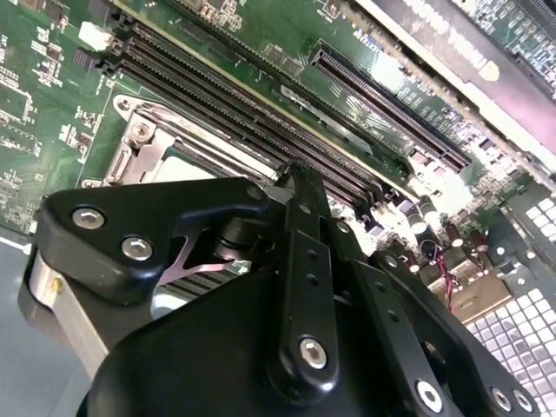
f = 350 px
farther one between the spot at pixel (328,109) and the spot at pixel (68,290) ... spot at pixel (328,109)
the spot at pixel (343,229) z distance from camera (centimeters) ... 12.5
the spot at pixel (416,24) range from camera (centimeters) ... 7.2
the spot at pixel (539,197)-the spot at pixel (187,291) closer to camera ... spot at pixel (539,197)
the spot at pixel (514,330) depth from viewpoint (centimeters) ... 17.1
